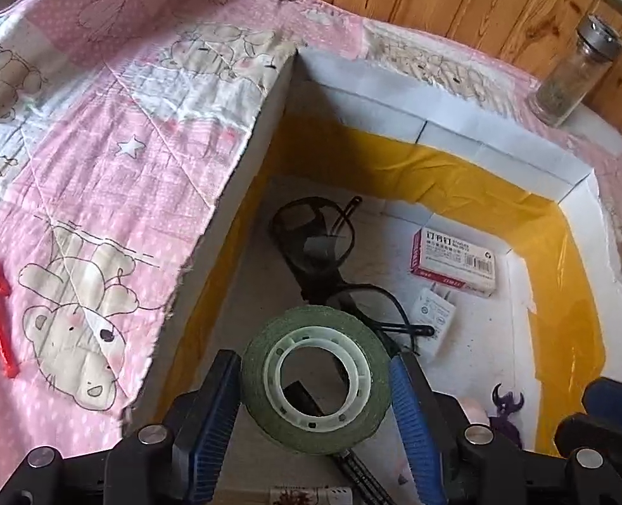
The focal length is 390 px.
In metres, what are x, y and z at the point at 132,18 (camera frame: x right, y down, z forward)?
(-0.219, -0.287, 0.377)

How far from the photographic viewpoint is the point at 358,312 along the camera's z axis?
24.4 cm

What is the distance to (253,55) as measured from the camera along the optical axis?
1.320 feet

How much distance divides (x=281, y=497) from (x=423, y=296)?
0.16m

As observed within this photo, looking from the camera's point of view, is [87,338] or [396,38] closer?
[87,338]

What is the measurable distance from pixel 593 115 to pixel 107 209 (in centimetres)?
71.4

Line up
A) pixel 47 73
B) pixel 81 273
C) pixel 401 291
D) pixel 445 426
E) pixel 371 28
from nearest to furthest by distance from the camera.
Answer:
1. pixel 445 426
2. pixel 81 273
3. pixel 401 291
4. pixel 47 73
5. pixel 371 28

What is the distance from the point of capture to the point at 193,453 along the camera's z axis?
0.07m

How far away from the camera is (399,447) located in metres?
0.22

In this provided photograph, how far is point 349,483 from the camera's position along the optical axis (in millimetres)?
198

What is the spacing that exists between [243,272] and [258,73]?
244 millimetres

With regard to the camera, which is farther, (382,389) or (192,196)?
(192,196)

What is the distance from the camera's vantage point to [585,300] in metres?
0.21

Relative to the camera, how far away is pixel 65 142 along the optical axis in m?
0.29

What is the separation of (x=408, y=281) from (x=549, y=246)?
4.59 inches

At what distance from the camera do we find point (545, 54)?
1.580ft

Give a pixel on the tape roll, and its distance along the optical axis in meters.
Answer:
(316, 379), 0.230 meters

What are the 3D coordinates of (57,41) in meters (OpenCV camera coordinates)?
(-0.274, -0.228, 0.308)
